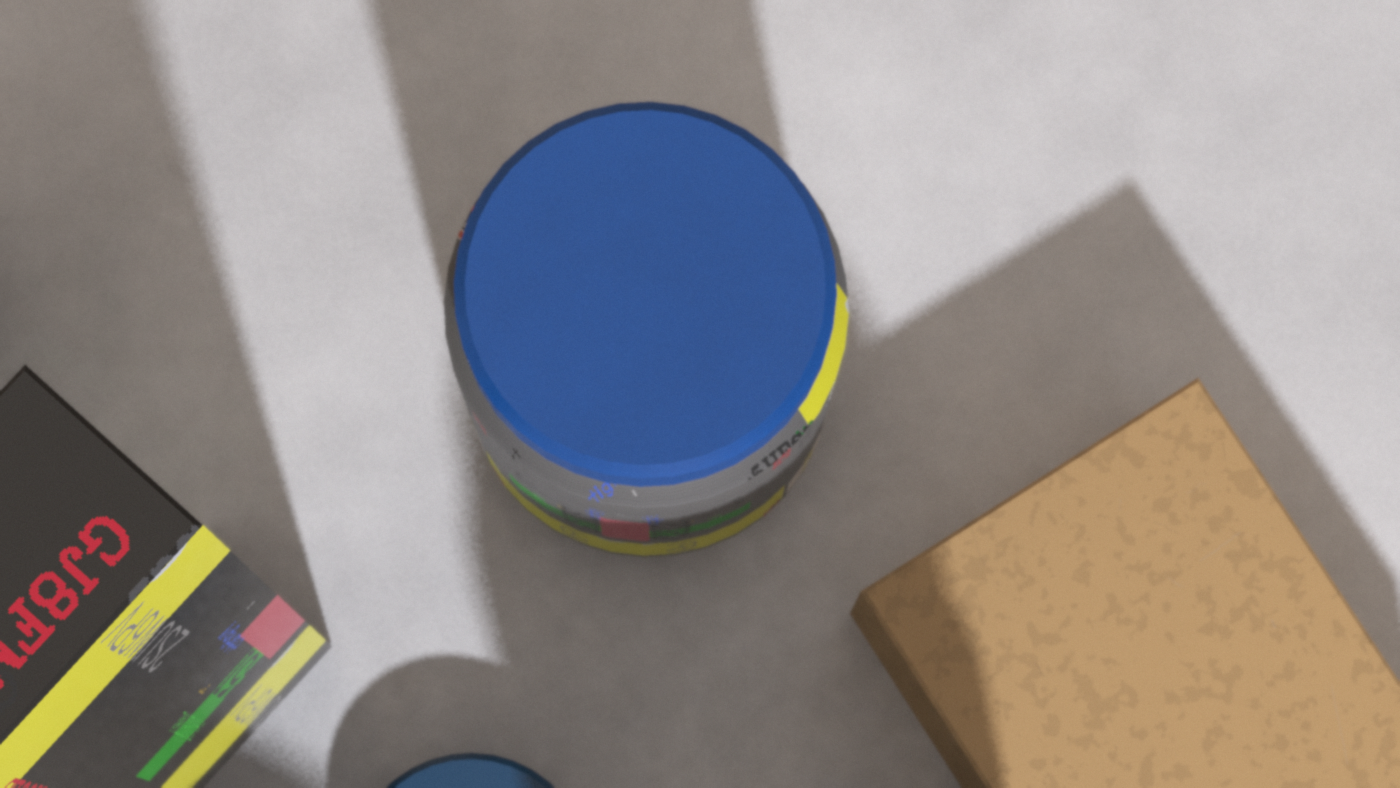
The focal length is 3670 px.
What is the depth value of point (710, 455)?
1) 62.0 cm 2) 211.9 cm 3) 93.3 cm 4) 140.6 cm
1) 62.0 cm
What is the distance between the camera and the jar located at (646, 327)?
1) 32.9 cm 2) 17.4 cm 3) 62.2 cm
3) 62.2 cm
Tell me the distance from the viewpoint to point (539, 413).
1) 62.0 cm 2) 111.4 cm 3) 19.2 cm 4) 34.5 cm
1) 62.0 cm
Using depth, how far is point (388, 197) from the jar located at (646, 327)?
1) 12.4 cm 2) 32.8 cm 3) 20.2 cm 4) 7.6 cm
1) 12.4 cm
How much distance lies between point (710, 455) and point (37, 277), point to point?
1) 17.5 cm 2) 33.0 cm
1) 17.5 cm
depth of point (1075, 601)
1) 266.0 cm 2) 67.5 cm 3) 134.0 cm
2) 67.5 cm
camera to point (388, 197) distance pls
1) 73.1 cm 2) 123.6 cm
1) 73.1 cm
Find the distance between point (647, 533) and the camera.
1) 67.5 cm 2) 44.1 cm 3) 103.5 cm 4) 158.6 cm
1) 67.5 cm
